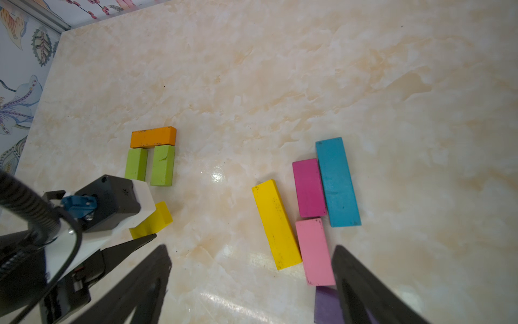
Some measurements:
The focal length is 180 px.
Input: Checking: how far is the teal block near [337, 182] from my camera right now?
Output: 0.202 metres
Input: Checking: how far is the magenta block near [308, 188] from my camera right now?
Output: 0.211 metres
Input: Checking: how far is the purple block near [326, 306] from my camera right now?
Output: 0.182 metres
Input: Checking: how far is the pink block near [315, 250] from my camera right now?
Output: 0.195 metres
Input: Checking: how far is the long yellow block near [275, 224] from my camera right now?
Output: 0.214 metres
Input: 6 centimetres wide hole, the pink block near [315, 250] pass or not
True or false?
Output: true
